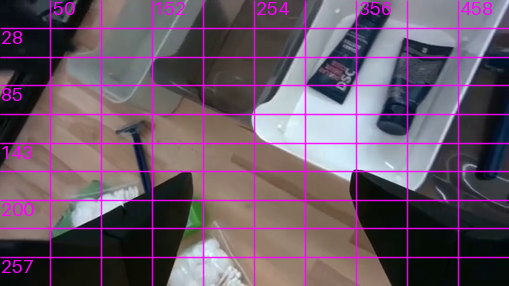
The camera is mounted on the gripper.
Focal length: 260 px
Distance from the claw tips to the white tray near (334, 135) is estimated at 7.3 inches.
